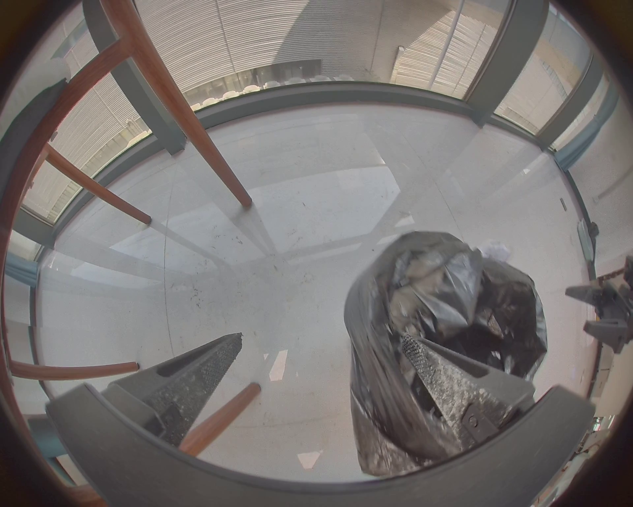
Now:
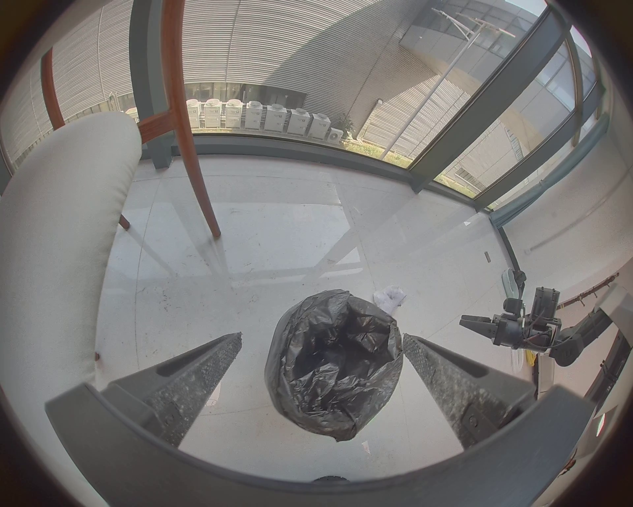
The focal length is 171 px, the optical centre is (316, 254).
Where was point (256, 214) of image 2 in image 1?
[294, 169]
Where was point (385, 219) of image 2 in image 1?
[456, 157]
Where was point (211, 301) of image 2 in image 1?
[251, 288]
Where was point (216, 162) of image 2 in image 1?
[235, 128]
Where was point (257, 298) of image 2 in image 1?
[312, 276]
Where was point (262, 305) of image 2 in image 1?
[319, 286]
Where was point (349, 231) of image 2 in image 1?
[418, 174]
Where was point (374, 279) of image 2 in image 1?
[460, 234]
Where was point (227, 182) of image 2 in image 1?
[252, 143]
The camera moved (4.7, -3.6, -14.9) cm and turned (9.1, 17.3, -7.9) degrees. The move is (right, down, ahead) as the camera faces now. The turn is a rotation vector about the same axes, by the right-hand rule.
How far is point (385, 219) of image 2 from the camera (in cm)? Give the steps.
Match in image 1: (456, 157)
Lens distortion: too large to triangulate
Depth ≈ 82.5 cm
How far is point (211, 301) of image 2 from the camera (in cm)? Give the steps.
Match in image 1: (251, 288)
Lens distortion: too large to triangulate
Depth ≈ 43.1 cm
